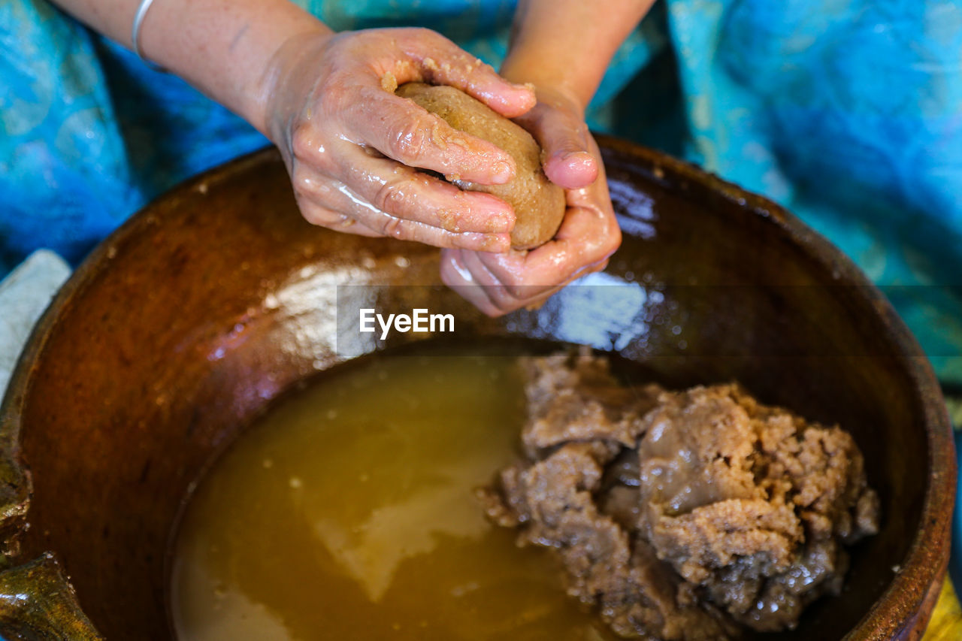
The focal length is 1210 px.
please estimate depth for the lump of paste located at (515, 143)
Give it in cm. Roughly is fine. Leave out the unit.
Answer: 57
